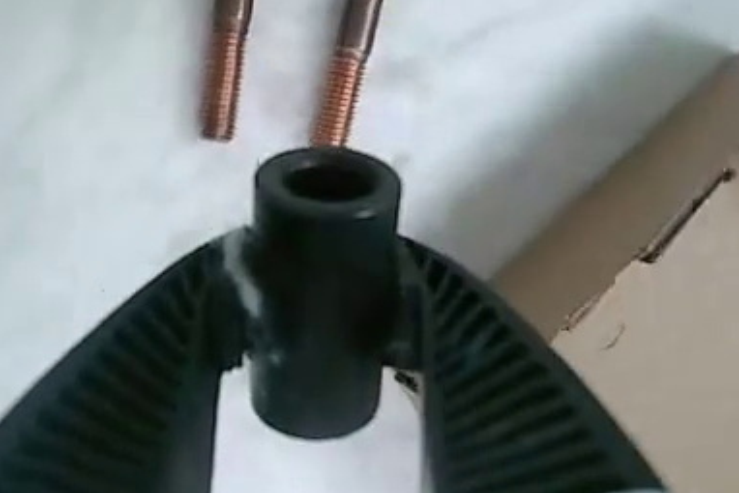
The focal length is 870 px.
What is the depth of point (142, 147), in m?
0.212
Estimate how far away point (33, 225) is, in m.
0.204
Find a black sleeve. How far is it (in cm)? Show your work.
Pixel: (322, 325)
Endpoints: (311, 147), (317, 439)
Apparent size = √((317 - 311)² + (439 - 147)²) = 292 px
Actual size ≈ 4.1 cm
Depth = focal length · actual size / apparent size = 870 · 4.1 / 292 = 12.2 cm
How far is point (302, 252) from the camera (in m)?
0.111
